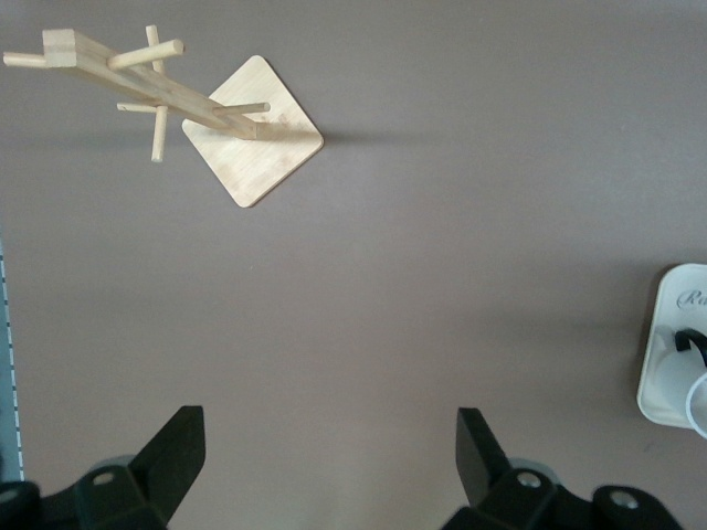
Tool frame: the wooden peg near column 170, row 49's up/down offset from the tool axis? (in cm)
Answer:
That's 20.1 cm up, gripper frame.
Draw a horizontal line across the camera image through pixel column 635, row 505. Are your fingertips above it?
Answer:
Yes.
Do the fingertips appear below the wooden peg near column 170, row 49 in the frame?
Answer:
Yes.
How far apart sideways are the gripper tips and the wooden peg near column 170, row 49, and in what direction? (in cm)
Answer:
Best guess: 11.7 cm left.
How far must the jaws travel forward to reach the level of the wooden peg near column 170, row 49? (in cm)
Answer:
Estimated 14.2 cm.
